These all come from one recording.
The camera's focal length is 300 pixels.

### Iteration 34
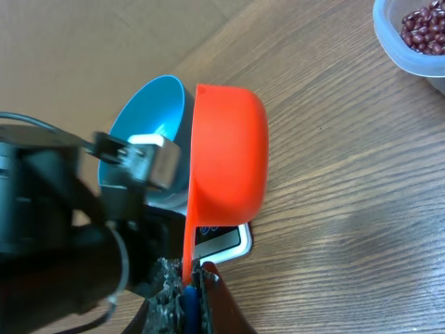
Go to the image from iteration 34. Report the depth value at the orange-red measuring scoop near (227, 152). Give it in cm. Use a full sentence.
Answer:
The orange-red measuring scoop near (227, 152) has a depth from the camera of 9.5 centimeters.

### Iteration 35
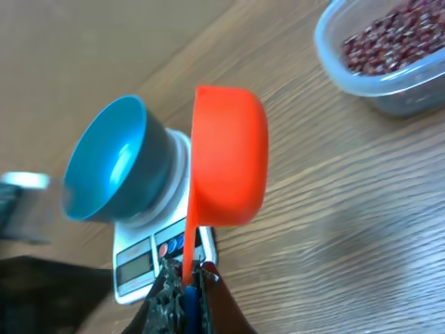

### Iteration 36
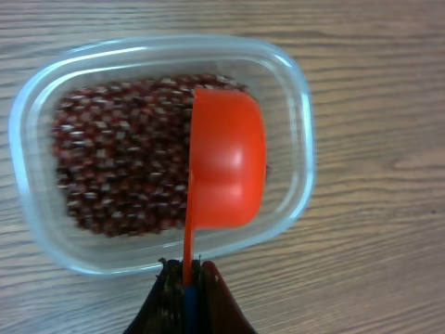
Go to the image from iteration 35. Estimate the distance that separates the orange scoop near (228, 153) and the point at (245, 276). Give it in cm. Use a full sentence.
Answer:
The segment joining the orange scoop near (228, 153) and the point at (245, 276) has a length of 22.6 centimeters.
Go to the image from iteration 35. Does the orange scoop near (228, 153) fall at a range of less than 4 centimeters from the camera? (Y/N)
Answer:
N
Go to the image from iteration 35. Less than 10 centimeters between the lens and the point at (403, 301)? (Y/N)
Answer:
N
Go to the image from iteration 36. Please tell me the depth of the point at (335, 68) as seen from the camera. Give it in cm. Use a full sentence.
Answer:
Relative to the camera, the point at (335, 68) sits at a depth of 26.5 centimeters.
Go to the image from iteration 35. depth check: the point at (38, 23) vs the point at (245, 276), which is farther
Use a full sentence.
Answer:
Of the point at (38, 23) and the point at (245, 276), the one farther from the camera is the point at (38, 23).
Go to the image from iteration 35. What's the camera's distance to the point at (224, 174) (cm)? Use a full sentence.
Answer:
From where the picture was taken, the point at (224, 174) is about 9.3 centimeters away.
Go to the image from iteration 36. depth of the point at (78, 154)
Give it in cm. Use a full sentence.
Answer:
In camera coordinates, the point at (78, 154) has a depth of 16.6 centimeters.
